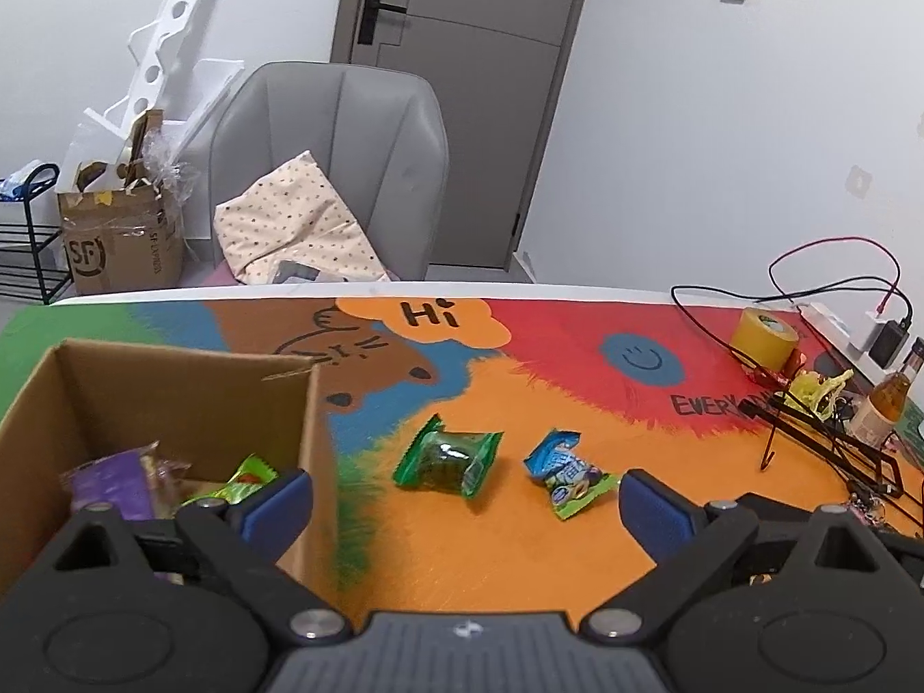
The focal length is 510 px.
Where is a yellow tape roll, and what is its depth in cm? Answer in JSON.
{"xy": [763, 337], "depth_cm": 52.2}
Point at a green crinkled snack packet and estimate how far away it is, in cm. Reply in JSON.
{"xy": [447, 456], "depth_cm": 30.9}
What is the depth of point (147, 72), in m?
1.247
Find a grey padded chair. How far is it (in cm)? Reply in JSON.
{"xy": [334, 163], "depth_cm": 96.1}
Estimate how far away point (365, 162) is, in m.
0.959
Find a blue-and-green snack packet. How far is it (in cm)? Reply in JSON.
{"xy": [567, 478], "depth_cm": 32.5}
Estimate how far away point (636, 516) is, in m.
0.127
